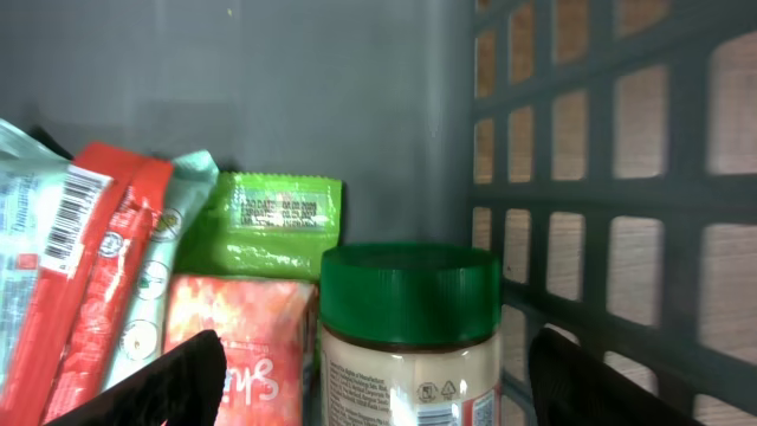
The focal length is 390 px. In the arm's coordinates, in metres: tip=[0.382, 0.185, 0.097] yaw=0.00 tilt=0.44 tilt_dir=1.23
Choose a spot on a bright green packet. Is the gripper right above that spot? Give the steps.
Bright green packet: at (261, 234)
Where the gripper would land: (376, 350)
Gap right in the picture: about -0.038 m
Gap up in the picture: about 0.022 m
Picture right, in the arm's axes = (cos(yaw), sin(yaw)) = (cos(0.00), sin(0.00)) = (1.000, 0.000)
Picture up, in the arm's axes = (-sin(yaw), cos(yaw)) = (0.000, 1.000)
Move = gap right * picture right + gap up * picture up = -0.038 * (1.000, 0.000) + 0.022 * (0.000, 1.000) = (-0.038, 0.022) m
Goal = tip + move = (0.382, 0.185) + (-0.038, 0.022) = (0.344, 0.207) m
Distance to move = sqrt((-0.038)^2 + 0.022^2) = 0.044 m
Lined up (within 0.02 m)? 0.044 >= 0.02, so no
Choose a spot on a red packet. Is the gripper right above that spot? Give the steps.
Red packet: at (98, 323)
Where the gripper would land: (376, 350)
Gap right in the picture: about -0.086 m
Gap up in the picture: about -0.005 m (measured parallel to the ground, though from here the point appears above the landing spot)
Picture right, in the arm's axes = (cos(yaw), sin(yaw)) = (cos(0.00), sin(0.00)) = (1.000, 0.000)
Picture up, in the arm's axes = (-sin(yaw), cos(yaw)) = (0.000, 1.000)
Move = gap right * picture right + gap up * picture up = -0.086 * (1.000, 0.000) + (-0.005) * (0.000, 1.000) = (-0.086, -0.005) m
Goal = tip + move = (0.382, 0.185) + (-0.086, -0.005) = (0.296, 0.180) m
Distance to move = sqrt((-0.086)^2 + (-0.005)^2) = 0.086 m
Lined up (within 0.02 m)? 0.086 >= 0.02, so no
